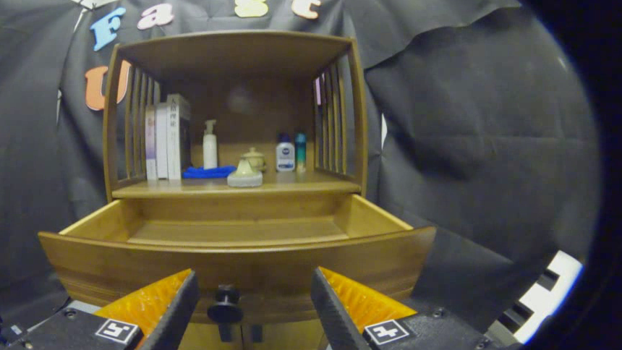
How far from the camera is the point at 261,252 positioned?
19.1 centimetres

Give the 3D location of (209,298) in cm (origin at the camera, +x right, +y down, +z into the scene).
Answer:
(-9.4, 14.3, 18.5)

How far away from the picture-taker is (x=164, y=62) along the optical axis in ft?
1.50

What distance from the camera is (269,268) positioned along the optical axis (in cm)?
19.6

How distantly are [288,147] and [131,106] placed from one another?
1.640 ft

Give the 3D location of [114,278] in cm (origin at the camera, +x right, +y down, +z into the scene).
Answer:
(-19.9, 12.8, 15.5)

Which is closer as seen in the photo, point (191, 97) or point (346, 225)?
point (346, 225)

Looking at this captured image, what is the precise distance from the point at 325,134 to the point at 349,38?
0.34 meters

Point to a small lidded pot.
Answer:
(254, 158)

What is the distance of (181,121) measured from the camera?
22.33 inches

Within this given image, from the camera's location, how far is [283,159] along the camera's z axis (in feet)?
2.44

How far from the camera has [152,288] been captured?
0.295ft

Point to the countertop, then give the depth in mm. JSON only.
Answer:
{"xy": [296, 186], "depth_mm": 497}

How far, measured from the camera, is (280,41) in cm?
45.6

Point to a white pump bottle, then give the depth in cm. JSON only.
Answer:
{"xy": [210, 145], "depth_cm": 66.9}

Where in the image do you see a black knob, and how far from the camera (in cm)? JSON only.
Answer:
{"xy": [225, 312], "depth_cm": 16.8}

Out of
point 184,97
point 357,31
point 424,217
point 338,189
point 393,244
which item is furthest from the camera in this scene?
point 357,31

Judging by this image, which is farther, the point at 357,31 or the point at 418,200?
the point at 357,31

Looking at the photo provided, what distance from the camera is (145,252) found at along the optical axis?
0.16m

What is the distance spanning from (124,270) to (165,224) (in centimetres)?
35.1

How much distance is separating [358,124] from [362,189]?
0.16m
